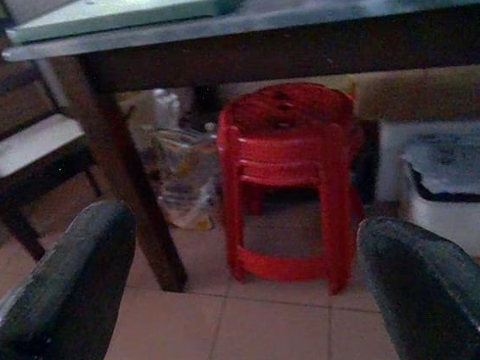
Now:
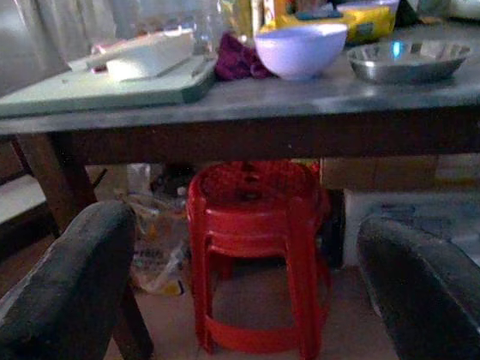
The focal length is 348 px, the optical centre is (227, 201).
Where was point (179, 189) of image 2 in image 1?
[207, 125]
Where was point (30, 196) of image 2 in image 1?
[65, 132]
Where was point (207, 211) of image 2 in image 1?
[240, 139]
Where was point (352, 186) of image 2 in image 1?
[390, 117]
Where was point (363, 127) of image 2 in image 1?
[413, 33]
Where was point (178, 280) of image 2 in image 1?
[209, 216]
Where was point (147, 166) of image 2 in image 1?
[175, 101]
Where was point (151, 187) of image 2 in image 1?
[179, 123]
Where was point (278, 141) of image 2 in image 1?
[317, 55]
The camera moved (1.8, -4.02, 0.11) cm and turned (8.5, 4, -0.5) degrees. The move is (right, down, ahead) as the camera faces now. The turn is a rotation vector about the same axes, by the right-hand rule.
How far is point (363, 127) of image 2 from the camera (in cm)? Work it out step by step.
Same point in image 1: (413, 33)
Lens distortion: small
With the camera's turn undone = (413, 33) rotated by (-8.5, -4, 0.5) degrees = (375, 98)
Parallax in y = 98 - 127 = -29 px
Pixels from centre = 98 - 201 = -103 px
Depth = (focal length × move down - pixels from centre × move ahead) / parallax = (348 × (-4.02) - (-103) × 0.11) / (-29) = (-1398.96 - (-11.33)) / (-29) = -1387.63 / (-29) = 47.8 cm
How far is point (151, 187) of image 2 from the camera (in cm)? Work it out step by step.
Same point in image 1: (179, 123)
Lens distortion: small
With the camera's turn undone = (179, 123) rotated by (-8.5, -4, 0.5) degrees = (156, 175)
Parallax in y = 175 - 187 = -12 px
Pixels from centre = 175 - 201 = -26 px
Depth = (focal length × move down - pixels from centre × move ahead) / parallax = (348 × (-4.02) - (-26) × 0.11) / (-12) = (-1398.96 - (-2.86)) / (-12) = -1396.1 / (-12) = 116.3 cm
